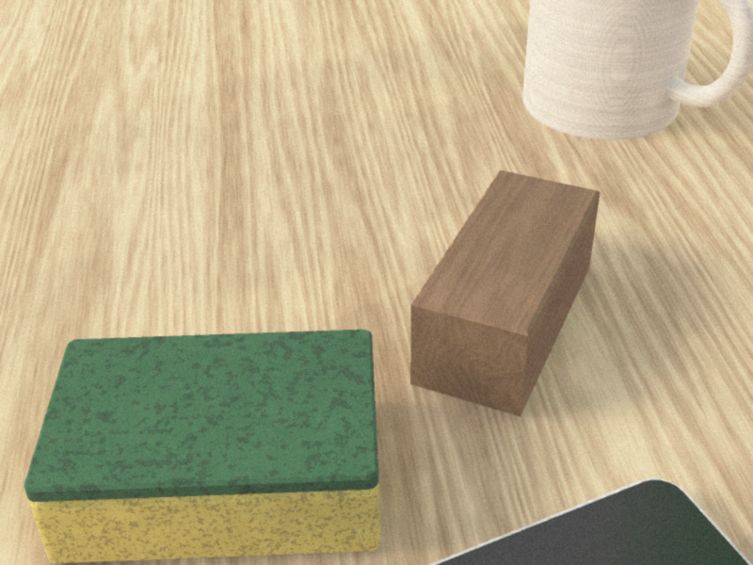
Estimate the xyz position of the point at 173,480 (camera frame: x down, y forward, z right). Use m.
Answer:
(0.055, 0.284, -0.056)

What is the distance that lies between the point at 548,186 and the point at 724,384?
0.097 metres

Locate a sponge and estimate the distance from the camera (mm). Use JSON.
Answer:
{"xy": [209, 447], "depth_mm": 293}

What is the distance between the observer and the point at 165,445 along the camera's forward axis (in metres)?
0.294

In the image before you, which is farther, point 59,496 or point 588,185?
point 588,185

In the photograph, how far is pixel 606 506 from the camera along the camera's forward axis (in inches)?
12.11

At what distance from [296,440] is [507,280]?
0.317 ft

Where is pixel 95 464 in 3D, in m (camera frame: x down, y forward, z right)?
(0.051, 0.289, -0.079)

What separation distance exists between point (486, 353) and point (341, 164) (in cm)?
17.2

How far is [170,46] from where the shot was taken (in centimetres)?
58.4

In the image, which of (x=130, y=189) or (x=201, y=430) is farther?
(x=130, y=189)

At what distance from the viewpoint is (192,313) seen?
395mm

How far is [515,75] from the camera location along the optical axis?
1.800 ft

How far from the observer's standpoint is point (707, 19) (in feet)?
1.975

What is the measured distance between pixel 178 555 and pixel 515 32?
39.2 centimetres

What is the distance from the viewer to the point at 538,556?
29.4cm

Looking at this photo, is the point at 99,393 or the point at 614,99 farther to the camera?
the point at 614,99

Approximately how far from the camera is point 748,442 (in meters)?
0.338
